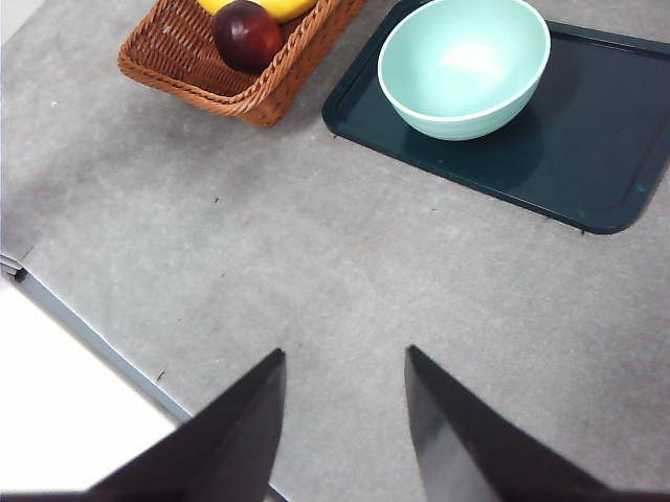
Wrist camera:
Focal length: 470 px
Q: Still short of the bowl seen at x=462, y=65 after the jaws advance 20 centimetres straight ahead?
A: yep
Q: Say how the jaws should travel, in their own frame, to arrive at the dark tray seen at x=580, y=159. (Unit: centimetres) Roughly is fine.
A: right by 17 centimetres; up by 1 centimetre; forward by 24 centimetres
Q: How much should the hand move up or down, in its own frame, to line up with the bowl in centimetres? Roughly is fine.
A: up by 7 centimetres
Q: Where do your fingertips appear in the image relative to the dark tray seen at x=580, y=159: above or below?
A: below
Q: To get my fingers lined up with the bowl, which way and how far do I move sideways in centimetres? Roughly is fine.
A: right by 10 centimetres
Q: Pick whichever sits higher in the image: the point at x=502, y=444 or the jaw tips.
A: the jaw tips
